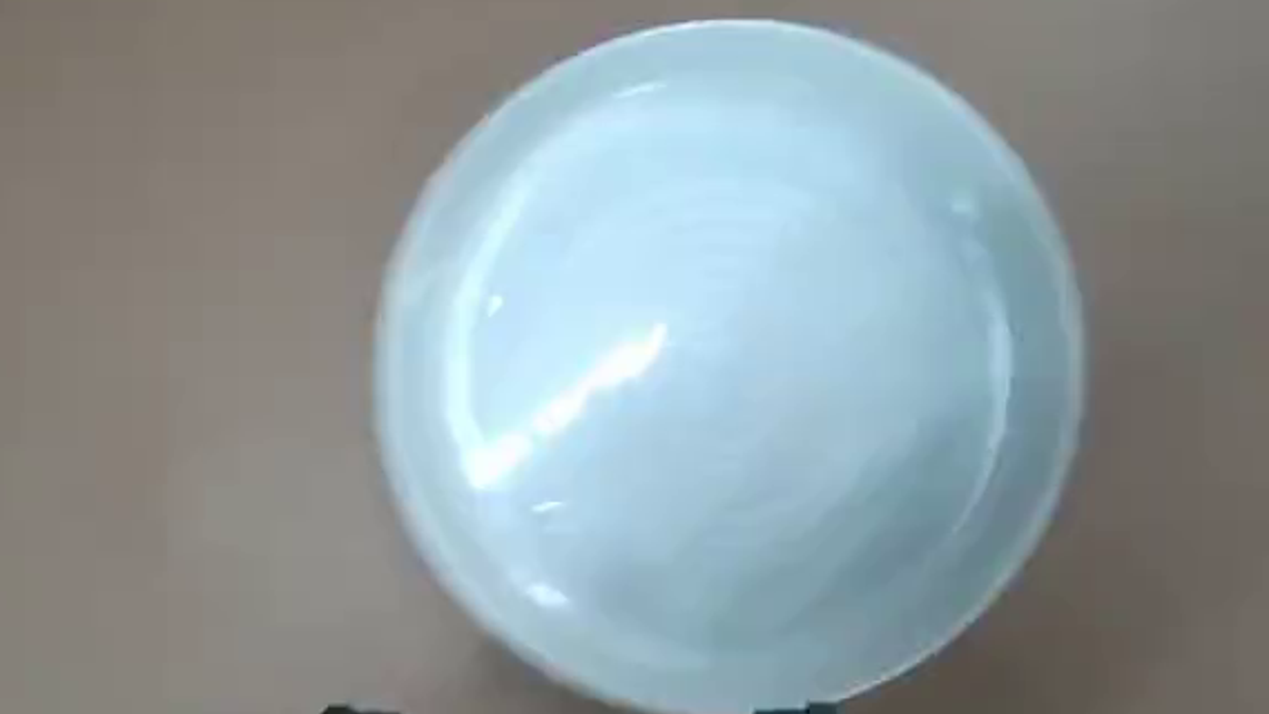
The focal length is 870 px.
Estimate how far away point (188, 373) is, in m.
0.258
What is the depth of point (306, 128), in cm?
25.3
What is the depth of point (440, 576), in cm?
24.2
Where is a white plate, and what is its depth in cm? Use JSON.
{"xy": [732, 360], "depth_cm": 24.8}
